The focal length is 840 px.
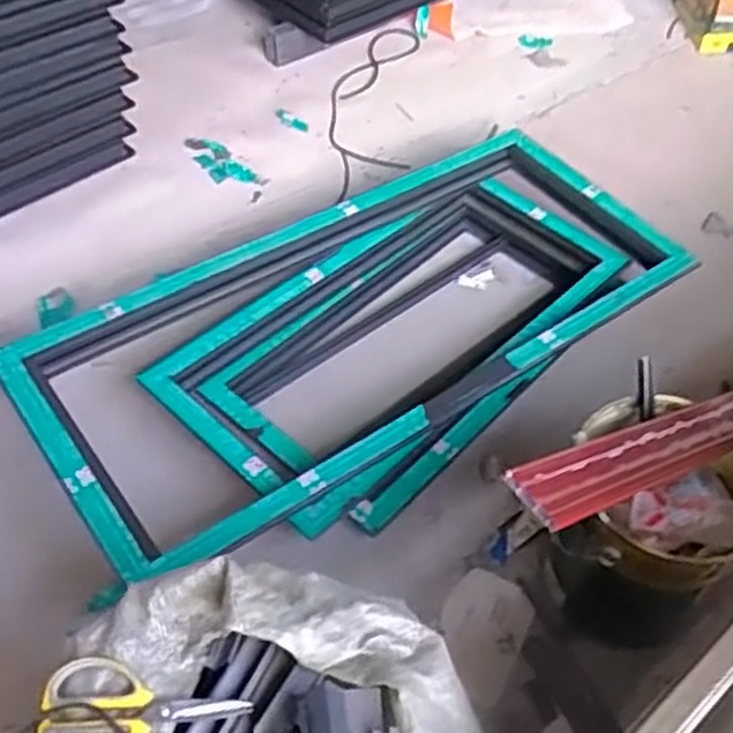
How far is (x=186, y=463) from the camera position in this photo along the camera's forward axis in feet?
5.51

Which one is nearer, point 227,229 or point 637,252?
point 637,252

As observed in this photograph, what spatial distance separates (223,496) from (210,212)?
0.78 metres

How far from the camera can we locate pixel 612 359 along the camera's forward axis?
1.66 meters

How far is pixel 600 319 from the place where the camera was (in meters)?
1.66

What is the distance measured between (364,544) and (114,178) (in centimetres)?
127.7

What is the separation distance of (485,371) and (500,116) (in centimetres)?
114.7

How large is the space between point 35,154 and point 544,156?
1181 mm

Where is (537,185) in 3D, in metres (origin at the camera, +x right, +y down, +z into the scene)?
(0.406, -0.430, 1.986)

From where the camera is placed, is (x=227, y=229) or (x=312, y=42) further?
(x=312, y=42)

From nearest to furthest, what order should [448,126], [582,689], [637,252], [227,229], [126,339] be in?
[582,689] → [126,339] → [637,252] → [227,229] → [448,126]

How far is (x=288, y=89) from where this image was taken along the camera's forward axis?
2.52 meters

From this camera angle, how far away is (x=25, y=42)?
1769 mm

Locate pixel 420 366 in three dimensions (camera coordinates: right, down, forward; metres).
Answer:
(0.117, 0.000, 1.816)

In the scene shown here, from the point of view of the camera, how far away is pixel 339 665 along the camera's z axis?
0.76m

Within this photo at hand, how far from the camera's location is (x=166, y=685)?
741mm

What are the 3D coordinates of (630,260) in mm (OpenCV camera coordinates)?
(586, -236, 1852)

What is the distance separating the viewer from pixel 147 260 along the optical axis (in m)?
2.06

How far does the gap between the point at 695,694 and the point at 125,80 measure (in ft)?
6.04

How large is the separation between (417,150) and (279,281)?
0.84 metres

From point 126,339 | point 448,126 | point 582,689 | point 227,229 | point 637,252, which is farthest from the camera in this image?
point 448,126

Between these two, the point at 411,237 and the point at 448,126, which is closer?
the point at 411,237

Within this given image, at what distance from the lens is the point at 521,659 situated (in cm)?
142.3
